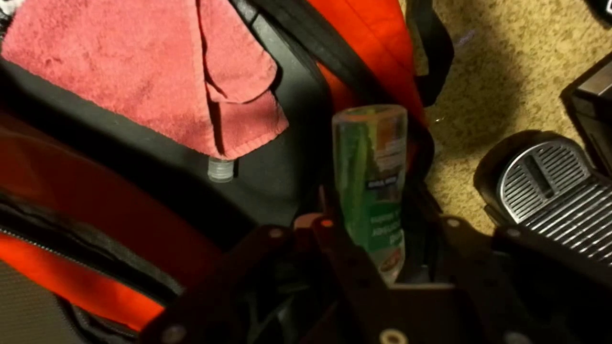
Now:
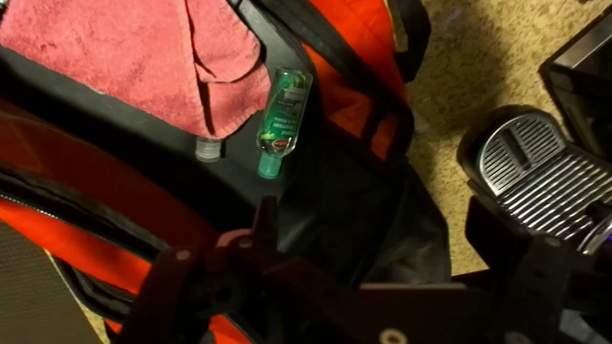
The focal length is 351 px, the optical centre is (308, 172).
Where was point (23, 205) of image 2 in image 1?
[13, 236]
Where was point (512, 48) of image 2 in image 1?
[533, 73]
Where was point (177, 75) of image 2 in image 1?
[186, 93]
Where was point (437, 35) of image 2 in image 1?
[456, 57]
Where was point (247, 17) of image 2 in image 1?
[261, 35]
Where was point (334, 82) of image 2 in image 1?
[350, 104]
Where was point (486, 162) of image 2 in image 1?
[506, 189]
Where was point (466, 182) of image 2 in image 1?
[483, 208]
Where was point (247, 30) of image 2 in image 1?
[263, 51]
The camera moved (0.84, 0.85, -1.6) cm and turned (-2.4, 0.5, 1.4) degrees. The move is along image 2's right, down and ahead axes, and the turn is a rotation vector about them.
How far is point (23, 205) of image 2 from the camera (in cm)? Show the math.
In image 1: (13, 236)
Lens distortion: small
Without the rotation = (13, 236) rotated by (2.4, -0.5, -1.4) degrees = (11, 229)
Parallax in y = 229 - 205 = 24 px
Pixels from centre = 229 - 172 = 57 px
Depth = (focal length × move down - pixels from centre × move ahead) / parallax = (351 × 0.85 - 57 × (-1.6)) / 24 = (298.35 - (-91.2)) / 24 = 389.55 / 24 = 16.2 cm
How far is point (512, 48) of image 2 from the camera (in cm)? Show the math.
In image 1: (533, 73)
Lens distortion: small
Without the rotation = (533, 73) rotated by (2.4, -0.5, -1.4) degrees = (529, 52)
Parallax in x = 529 - 512 = 17 px
Pixels from centre = 529 - 308 = 221 px
Depth = (focal length × move right - pixels from centre × move ahead) / parallax = (351 × 0.84 - 221 × (-1.6)) / 17 = (294.84 - (-353.6)) / 17 = 648.44 / 17 = 38.1 cm
